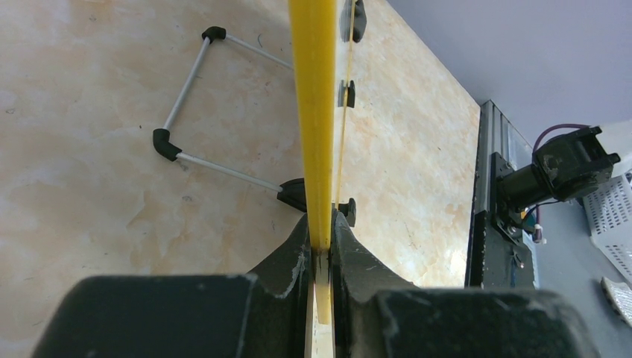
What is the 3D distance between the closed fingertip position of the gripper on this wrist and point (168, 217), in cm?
12.0

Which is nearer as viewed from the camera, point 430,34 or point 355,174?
point 355,174

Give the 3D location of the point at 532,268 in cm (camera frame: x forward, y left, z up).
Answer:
(48.8, -32.3, -13.6)

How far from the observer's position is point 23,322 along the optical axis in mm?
152

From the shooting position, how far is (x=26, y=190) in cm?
17.4

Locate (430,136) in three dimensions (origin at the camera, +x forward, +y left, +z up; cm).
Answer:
(49.9, -17.0, 6.7)

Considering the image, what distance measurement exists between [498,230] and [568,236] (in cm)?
30.9

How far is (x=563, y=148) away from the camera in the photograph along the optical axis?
45.3 cm

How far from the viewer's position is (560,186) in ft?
1.488

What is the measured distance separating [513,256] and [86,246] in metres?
0.509

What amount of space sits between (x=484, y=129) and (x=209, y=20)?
57.6cm

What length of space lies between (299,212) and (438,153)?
29.6cm

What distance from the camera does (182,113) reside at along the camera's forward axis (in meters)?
0.254

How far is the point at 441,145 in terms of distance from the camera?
509mm

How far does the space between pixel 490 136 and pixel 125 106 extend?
25.36 inches

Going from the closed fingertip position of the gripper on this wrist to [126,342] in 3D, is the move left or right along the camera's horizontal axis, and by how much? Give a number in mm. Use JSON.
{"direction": "left", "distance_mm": 19}

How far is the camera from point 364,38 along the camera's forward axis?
513 millimetres

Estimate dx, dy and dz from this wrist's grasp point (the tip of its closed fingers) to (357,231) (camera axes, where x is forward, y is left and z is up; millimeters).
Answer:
(162, -35, -31)

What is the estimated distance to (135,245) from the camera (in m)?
0.194

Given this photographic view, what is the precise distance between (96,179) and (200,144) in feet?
0.247

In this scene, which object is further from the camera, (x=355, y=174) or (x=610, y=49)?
(x=610, y=49)

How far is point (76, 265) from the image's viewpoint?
0.566 ft

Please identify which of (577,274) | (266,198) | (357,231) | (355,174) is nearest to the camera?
(266,198)

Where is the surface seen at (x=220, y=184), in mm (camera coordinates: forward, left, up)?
(246, 77, -4)

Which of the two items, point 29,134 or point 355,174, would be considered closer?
point 29,134

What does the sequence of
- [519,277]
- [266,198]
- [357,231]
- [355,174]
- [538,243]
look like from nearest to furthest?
1. [266,198]
2. [357,231]
3. [355,174]
4. [519,277]
5. [538,243]

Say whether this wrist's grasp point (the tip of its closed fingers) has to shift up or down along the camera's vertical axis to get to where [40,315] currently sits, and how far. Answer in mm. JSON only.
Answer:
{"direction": "down", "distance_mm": 48}
